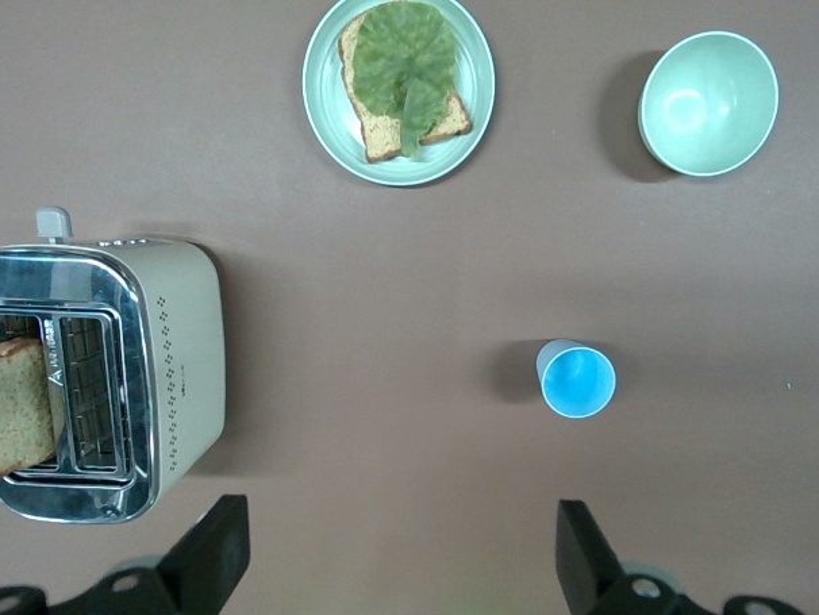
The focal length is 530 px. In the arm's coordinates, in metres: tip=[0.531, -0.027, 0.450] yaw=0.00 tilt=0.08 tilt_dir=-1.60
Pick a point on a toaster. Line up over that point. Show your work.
Toaster: pixel (125, 311)
Where the gripper would land: (428, 317)
Gap right in the image ~ -0.250 m
Gap up in the image ~ 0.036 m
Image right, in the arm's axes = (cos(yaw), sin(yaw)) = (cos(0.00), sin(0.00)) = (1.000, 0.000)
Image up, in the arm's axes = (-sin(yaw), cos(yaw)) = (0.000, 1.000)
Move = gap right * image right + gap up * image up = -0.250 * (1.000, 0.000) + 0.036 * (0.000, 1.000) = (-0.250, 0.036) m
New position = tip + move = (0.531, -0.027) + (-0.250, 0.036) = (0.281, 0.009) m
Length of the move = sqrt((-0.250)**2 + 0.036**2) = 0.253 m
Lined up to begin with (within 0.02 m)? 0.253 >= 0.02, so no
